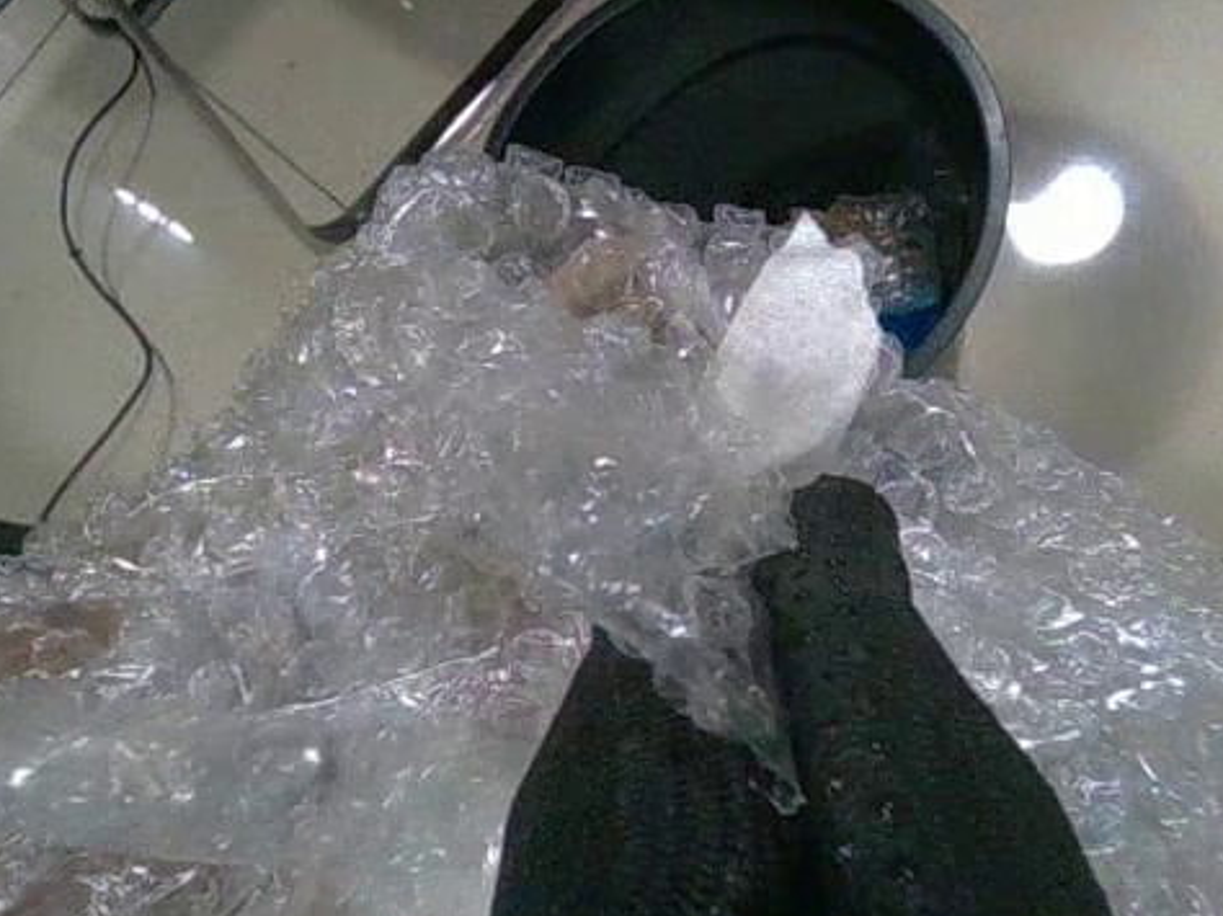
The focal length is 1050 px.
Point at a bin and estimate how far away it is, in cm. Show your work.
Pixel: (955, 86)
Edges: (592, 13), (1001, 227)
Size in the image = sqrt((1001 - 592)^2 + (227 - 13)^2) = 462 px
Physical size: about 23.7 cm
Depth = focal length * physical size / size in the image = 1050 * 23.7 / 462 = 53.9 cm
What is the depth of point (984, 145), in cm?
49.0
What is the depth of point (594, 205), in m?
0.117
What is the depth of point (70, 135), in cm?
102.5
